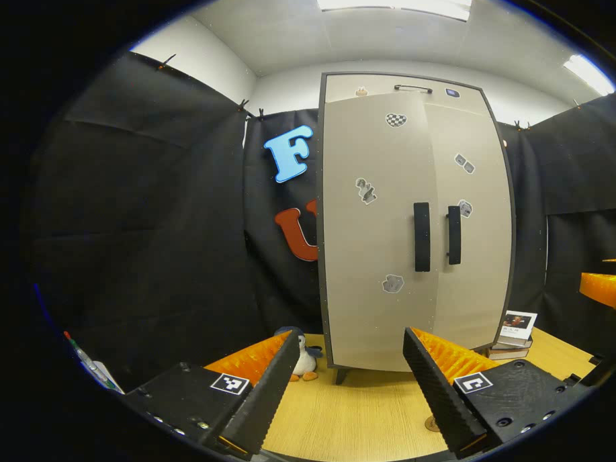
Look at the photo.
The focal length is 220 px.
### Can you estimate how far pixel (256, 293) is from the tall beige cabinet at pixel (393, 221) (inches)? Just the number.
38.5

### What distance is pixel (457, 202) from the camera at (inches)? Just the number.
14.2

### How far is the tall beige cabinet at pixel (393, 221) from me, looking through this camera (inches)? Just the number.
16.1

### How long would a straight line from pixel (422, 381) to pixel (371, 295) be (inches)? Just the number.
14.4

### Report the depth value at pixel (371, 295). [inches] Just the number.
17.2

